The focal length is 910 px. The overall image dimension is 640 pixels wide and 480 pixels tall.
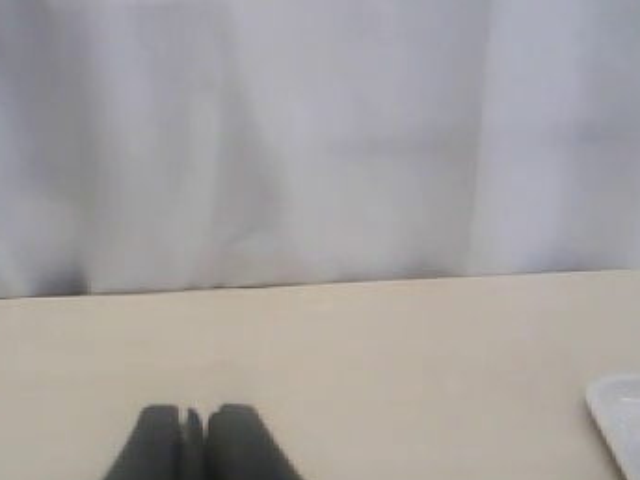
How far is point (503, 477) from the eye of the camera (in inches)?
18.85

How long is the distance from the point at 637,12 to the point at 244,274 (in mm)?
317

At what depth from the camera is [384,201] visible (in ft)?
2.208

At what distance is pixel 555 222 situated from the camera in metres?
0.699

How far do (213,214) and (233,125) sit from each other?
2.72 inches

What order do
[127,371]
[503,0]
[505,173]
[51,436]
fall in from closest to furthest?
[51,436] → [127,371] → [503,0] → [505,173]

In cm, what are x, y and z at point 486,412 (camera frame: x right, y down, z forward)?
(9.4, 9.8, 53.4)

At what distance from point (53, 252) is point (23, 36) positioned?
0.158 metres

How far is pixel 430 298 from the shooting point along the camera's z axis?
0.671 meters

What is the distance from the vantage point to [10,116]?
1.991 feet

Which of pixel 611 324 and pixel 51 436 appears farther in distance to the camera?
pixel 611 324

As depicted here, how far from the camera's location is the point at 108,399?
54.3 centimetres

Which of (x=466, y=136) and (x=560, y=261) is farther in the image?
(x=560, y=261)

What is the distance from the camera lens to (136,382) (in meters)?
0.562

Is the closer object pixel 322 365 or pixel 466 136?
pixel 322 365

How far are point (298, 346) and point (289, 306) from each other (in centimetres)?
6.0

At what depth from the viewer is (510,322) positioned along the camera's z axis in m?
0.635

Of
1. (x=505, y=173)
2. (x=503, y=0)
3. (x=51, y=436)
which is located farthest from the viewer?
(x=505, y=173)

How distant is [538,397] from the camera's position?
1.800 ft

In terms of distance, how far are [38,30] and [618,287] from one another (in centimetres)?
44.0

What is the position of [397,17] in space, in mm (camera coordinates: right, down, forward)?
(49, -145, 617)

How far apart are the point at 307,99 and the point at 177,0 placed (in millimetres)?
109

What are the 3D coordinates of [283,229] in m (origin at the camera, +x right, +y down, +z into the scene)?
(-0.027, -0.008, 0.672)
